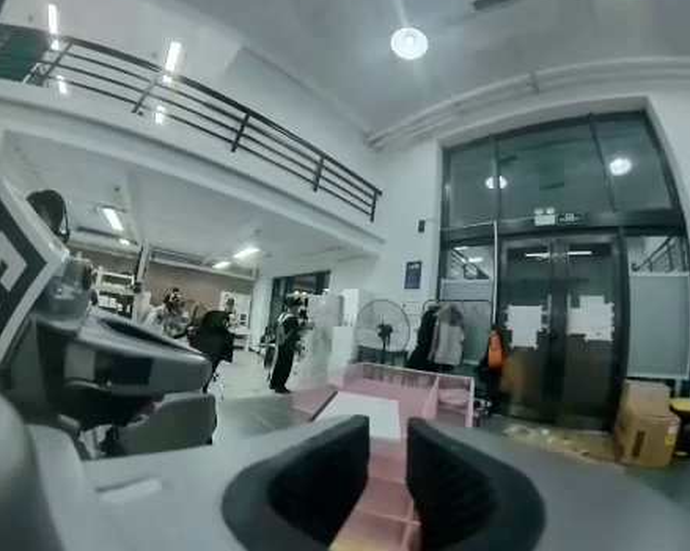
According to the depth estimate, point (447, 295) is 3.34 m from the camera.
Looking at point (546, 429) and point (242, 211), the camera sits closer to point (546, 429).
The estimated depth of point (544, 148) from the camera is 2.60 m.
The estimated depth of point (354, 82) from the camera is 3.38 m.
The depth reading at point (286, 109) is 3.30 m.
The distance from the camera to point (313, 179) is 3.58 m.
